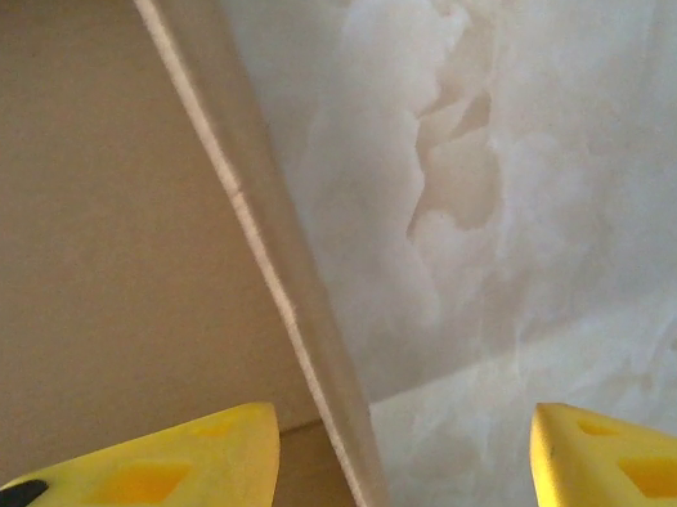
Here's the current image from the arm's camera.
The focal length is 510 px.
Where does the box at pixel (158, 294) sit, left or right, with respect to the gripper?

Left

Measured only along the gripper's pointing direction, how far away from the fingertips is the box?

2.1 inches

